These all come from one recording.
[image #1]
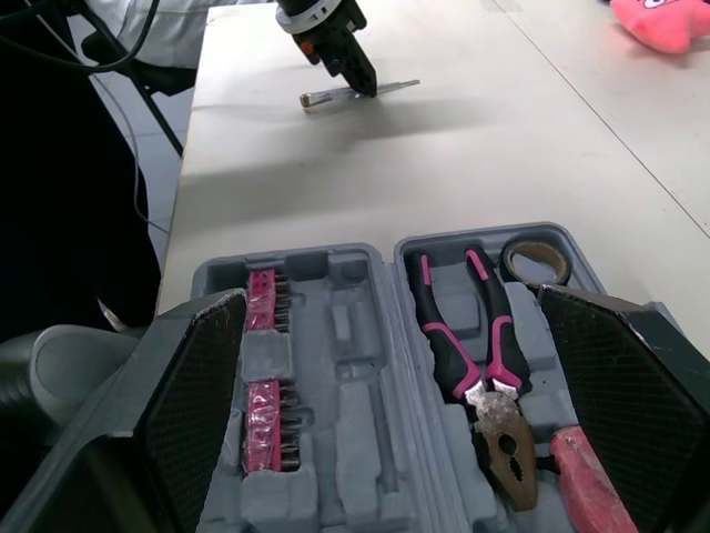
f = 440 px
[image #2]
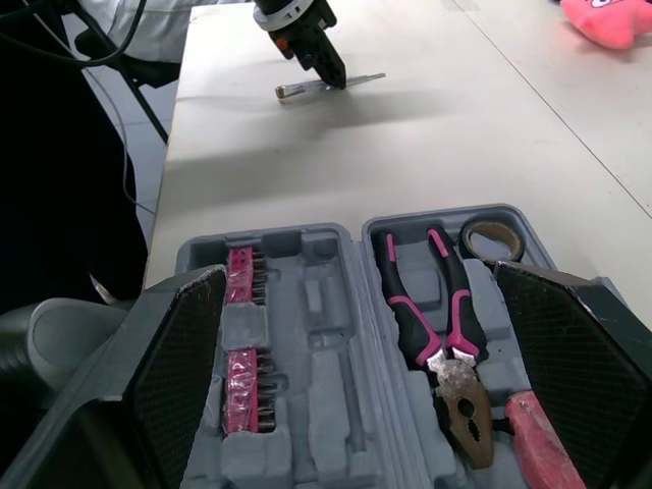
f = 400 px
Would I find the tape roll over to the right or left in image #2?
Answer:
right
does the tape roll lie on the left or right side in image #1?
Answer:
right
